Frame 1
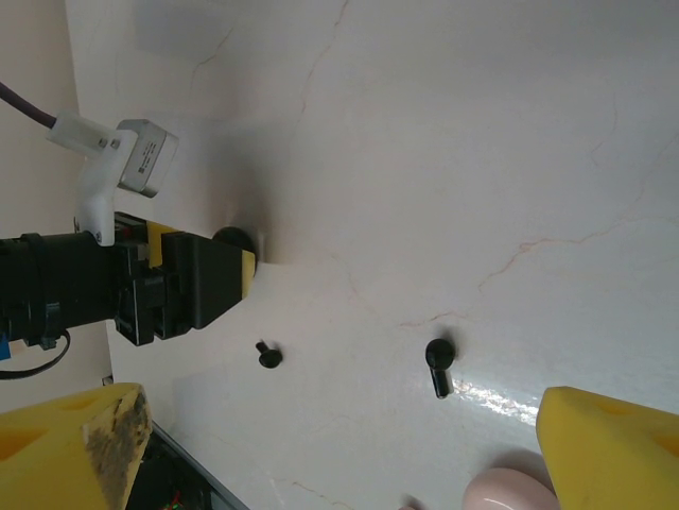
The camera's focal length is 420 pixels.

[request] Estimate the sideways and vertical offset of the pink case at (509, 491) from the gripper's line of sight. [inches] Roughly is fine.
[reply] To line the gripper up with the pink case at (509, 491), it should move 3 in to the right and 4 in down.
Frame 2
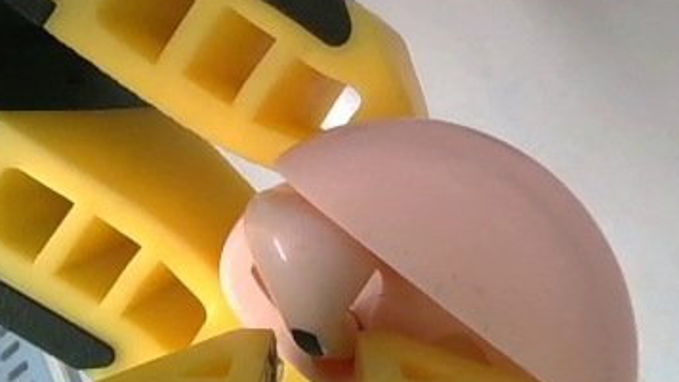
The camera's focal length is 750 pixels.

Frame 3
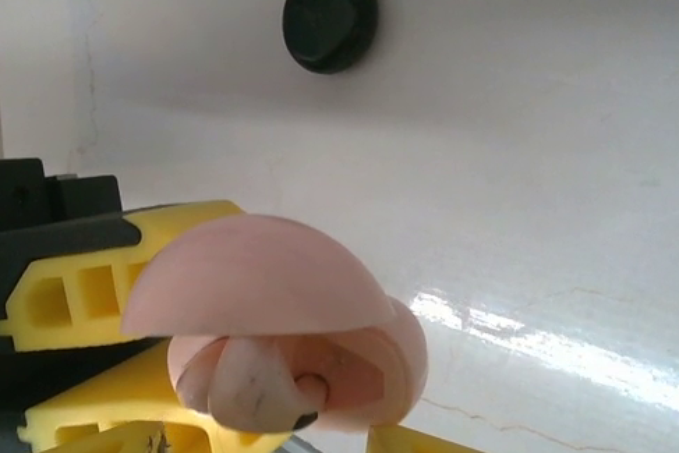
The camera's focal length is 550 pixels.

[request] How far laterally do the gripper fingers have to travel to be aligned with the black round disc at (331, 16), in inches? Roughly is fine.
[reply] For the fingers to line up with the black round disc at (331, 16), the hand should shift 1 in to the right.
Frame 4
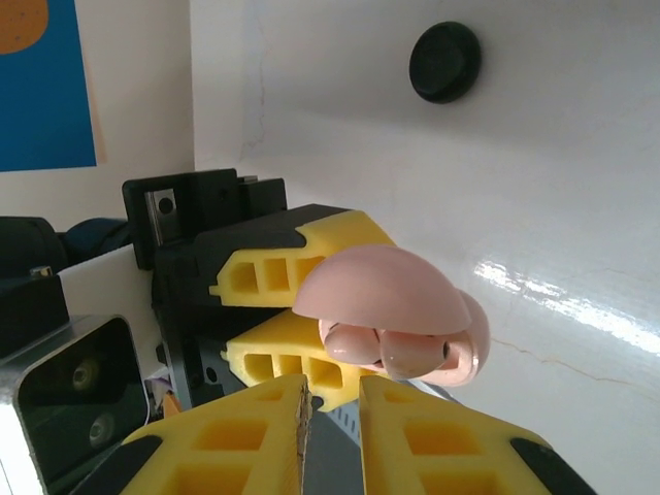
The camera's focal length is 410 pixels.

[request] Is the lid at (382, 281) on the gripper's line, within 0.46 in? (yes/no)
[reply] no
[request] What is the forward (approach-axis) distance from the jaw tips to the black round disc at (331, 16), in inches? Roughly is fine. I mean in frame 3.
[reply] The gripper's remaining advance to be level with the black round disc at (331, 16) is 8 in.
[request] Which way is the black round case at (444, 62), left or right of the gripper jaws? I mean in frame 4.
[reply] To grasp the black round case at (444, 62), the jaws have to slide right.
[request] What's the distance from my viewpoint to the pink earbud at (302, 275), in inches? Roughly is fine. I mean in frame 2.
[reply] The pink earbud at (302, 275) sits 3 in from the camera.
